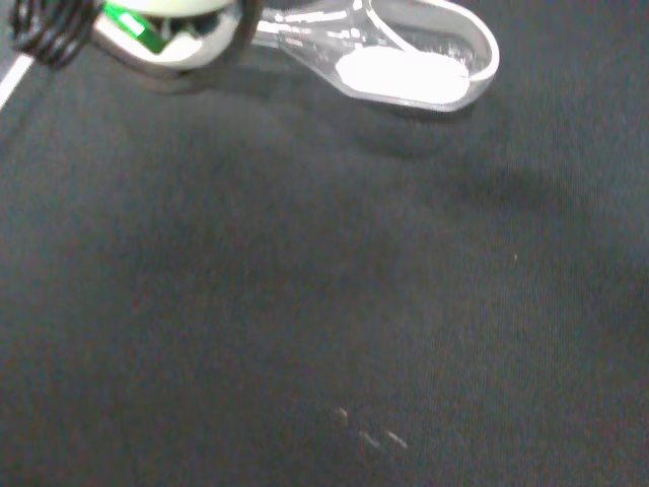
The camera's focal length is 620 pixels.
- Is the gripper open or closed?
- That can't be told, because no gripper fingers or jaws can be clearly made out.
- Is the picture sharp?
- No, it looks somewhat blurry and grainy.
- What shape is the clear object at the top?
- Spoon-like, with a rounded end
- How far away from the viewer does the spot @ [407, 61] sit? Answer in a sentence.
- The depth is 0.209 m.
- Is it the spot at pixel [431, 165] or the spot at pixel [152, 438] that's closer to the camera? Tell me briefly.
- The spot at pixel [152, 438].
